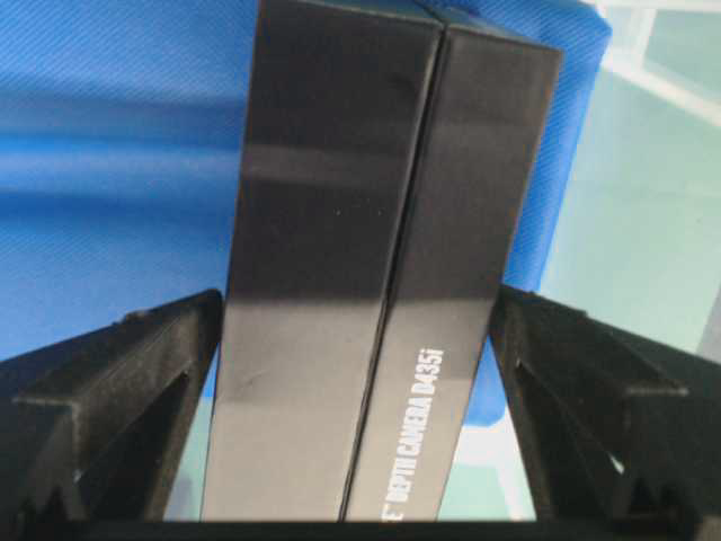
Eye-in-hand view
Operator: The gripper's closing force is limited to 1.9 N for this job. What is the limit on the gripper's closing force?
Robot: 1.9 N
Operator: Find the real distance, not the image one, between the box at <372, 282> and the spot at <381, 141>. Give it in cm. No need to be exact.
Robot: The distance is about 3 cm.
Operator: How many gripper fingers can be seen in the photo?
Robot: There are two gripper fingers.
Operator: Can you tell how far the spot at <381, 141> is from the camera, in cm? No need to be exact.
Robot: Somewhere near 13 cm.
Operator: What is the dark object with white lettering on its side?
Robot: A depth camera box
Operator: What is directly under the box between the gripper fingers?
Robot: Blue fabric
Operator: What distance separates the box at <372, 282> from the camera, in cm? No need to be exact.
Robot: Close to 15 cm.
